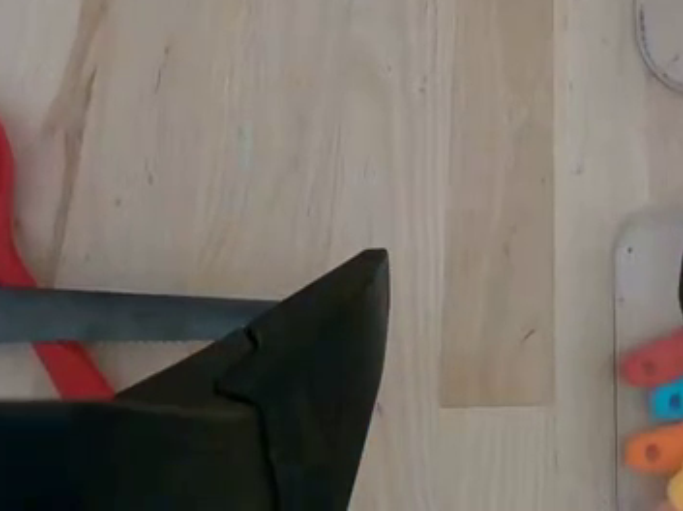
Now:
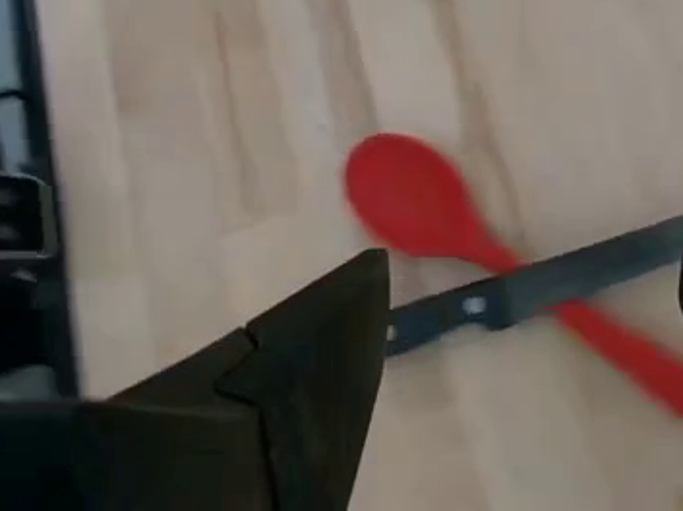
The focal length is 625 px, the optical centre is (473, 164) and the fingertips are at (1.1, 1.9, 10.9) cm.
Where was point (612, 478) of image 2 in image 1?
out of view
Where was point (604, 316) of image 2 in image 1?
[97, 370]
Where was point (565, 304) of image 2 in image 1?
[57, 344]
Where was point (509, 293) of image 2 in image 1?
out of view
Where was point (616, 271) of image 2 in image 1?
[128, 330]
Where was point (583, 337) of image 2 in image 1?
[53, 385]
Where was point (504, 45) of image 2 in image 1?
[146, 49]
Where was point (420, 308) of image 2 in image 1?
out of view
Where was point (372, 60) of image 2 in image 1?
out of view
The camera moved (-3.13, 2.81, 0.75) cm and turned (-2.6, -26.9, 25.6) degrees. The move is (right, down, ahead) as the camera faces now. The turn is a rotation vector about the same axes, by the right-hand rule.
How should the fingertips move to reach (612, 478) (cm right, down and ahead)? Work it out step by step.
Same point in image 1: out of view, so can't triangulate
Estimated depth ≈ 22.9 cm
Right of the camera = (x − centre x) × depth / focal length = (612 − 473) × 22.9 / 625 = 5.1 cm
Down from the camera = (y − centre y) × depth / focal length = (478 − 164) × 22.9 / 625 = 11.5 cm
From the fingertips = (right, down, depth) − fingertips = (5.1, 11.5, 22.9) − (1.1, 1.9, 10.9) = (4.0, 9.6, 12.0) cm
Would the fingertips close on that exact spot? no
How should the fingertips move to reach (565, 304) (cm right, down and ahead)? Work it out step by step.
Same point in image 1: (57, 344)
Lens distortion: small
Without the rotation = (57, 344) rotated by (2.6, 26.9, -25.6) degrees = (483, 370)
Disparity in x = 483 − 565 = -82 px
Pixels from centre = 483 − 473 = 10 px
Depth = (focal length × move right − pixels from centre × move ahead) / disparity = (625 × (-3.13) − 10 × 0.75) / (-82) = (-1956.25 − 7.5) / (-82) = -1963.75 / (-82) = 23.9 cm
Right of the camera = (x − centre x) × depth / focal length = (565 − 473) × 23.9 / 625 = 3.5 cm
Down from the camera = (y − centre y) × depth / focal length = (304 − 164) × 23.9 / 625 = 5.4 cm
From the fingertips = (right, down, depth) − fingertips = (3.5, 5.4, 23.9) − (1.1, 1.9, 10.9) = (2.4, 3.5, 13.0) cm
Would the fingertips close on that exact spot? no
